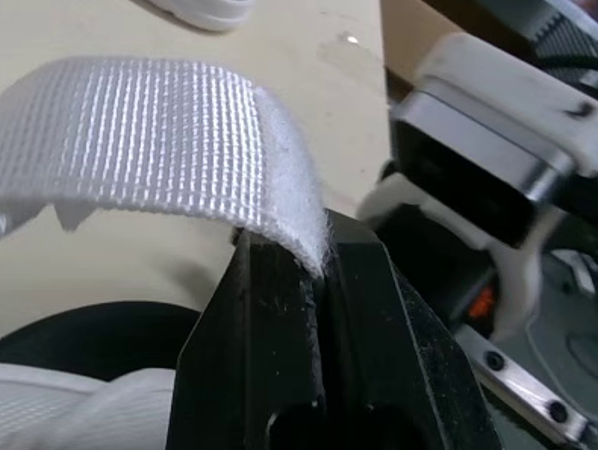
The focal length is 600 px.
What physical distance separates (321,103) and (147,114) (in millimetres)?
313

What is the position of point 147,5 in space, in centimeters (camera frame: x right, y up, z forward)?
(-8.7, 12.6, 33.0)

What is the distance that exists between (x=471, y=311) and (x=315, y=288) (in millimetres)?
110

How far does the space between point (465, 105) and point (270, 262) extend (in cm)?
8.8

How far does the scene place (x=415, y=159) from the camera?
0.528 ft

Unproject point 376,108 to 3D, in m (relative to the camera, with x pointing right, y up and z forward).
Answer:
(0.053, 0.081, 0.414)

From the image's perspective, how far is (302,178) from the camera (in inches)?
3.01

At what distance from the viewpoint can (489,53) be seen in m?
0.144

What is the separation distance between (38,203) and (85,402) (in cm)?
7.8

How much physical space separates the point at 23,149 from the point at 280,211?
30 millimetres

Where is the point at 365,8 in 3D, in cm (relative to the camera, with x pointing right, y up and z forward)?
(5.9, 19.2, 52.3)

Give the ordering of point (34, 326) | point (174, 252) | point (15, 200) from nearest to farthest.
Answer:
1. point (15, 200)
2. point (34, 326)
3. point (174, 252)

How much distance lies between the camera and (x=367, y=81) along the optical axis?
432 millimetres

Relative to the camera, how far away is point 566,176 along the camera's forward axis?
0.141 metres

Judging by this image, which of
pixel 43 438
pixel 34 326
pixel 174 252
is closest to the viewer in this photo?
pixel 43 438

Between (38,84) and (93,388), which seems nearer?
(38,84)

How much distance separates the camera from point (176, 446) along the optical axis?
59mm

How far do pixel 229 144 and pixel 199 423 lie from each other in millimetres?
31

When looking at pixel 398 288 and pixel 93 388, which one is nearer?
pixel 398 288

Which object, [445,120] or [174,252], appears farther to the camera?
[174,252]

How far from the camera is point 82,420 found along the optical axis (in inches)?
4.85

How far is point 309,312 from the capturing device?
6.8 centimetres

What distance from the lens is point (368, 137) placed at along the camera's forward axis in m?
0.382
